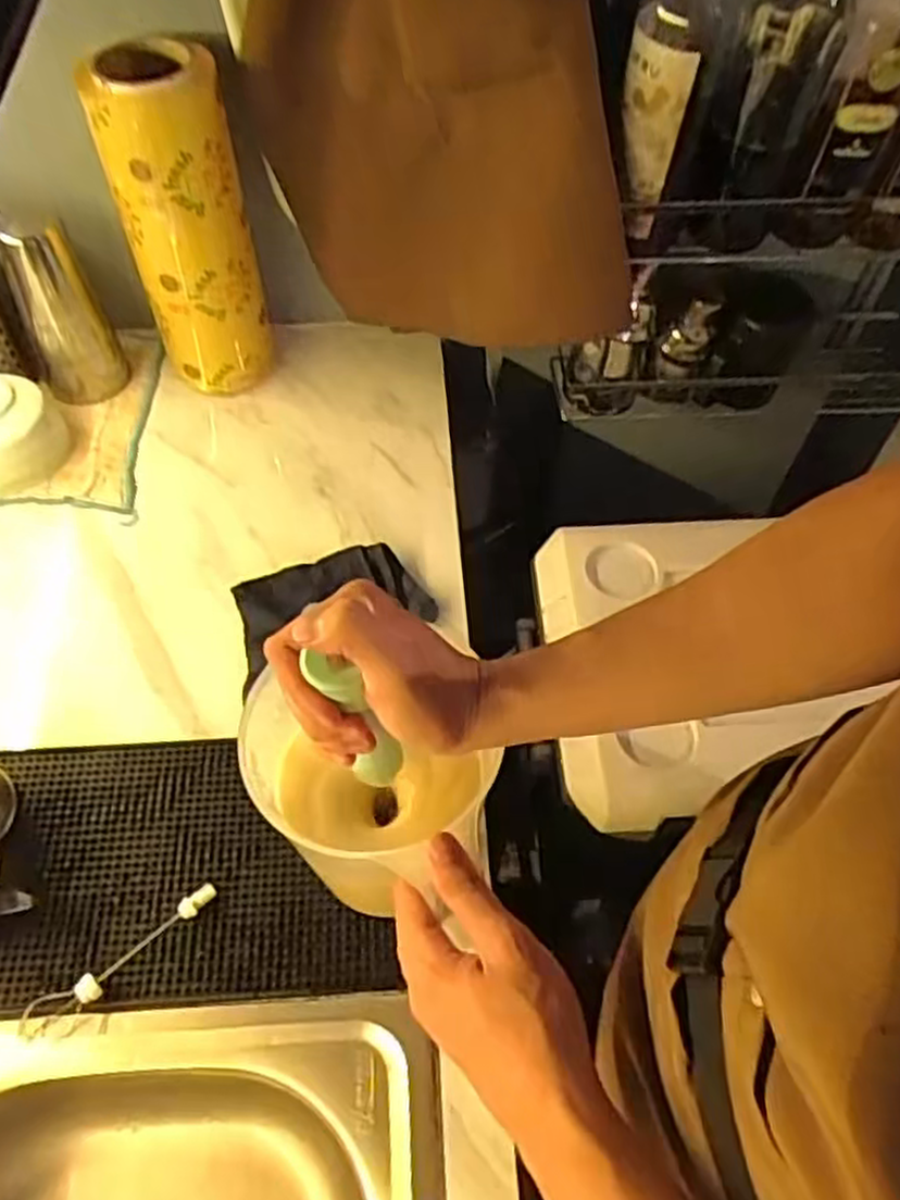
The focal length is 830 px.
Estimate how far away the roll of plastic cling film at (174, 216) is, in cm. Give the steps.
Opposite edges: (138, 40), (226, 397)
Real size: about 35.3 cm
Apparent size = sqrt((226 - 138)^2 + (397 - 40)^2) = 368 px
Depth = focal length * real size / apparent size = 830 * 35.3 / 368 = 79.6 cm
